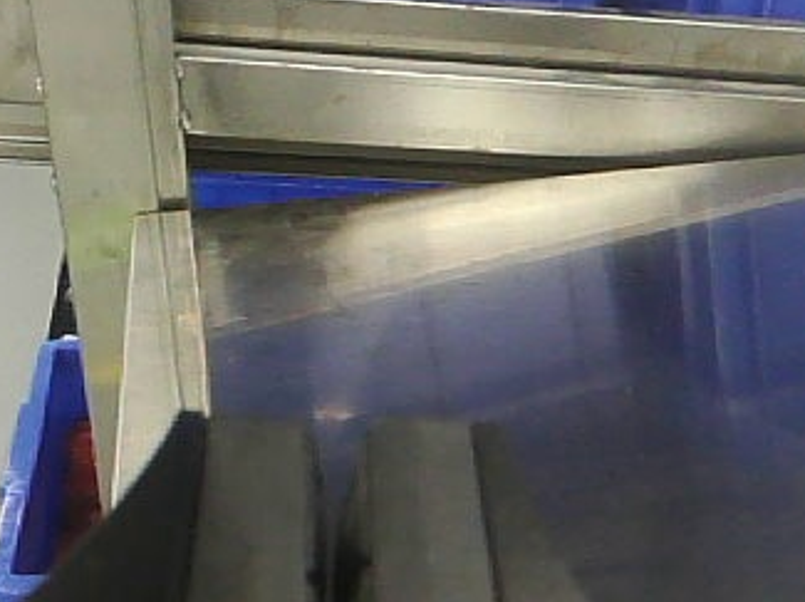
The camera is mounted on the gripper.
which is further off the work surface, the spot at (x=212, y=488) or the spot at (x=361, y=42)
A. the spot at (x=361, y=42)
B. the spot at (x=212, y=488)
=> B
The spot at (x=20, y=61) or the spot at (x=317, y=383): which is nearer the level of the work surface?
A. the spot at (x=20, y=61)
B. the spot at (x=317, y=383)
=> B
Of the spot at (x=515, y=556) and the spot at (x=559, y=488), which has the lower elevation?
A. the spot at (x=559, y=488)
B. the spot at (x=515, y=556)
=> A
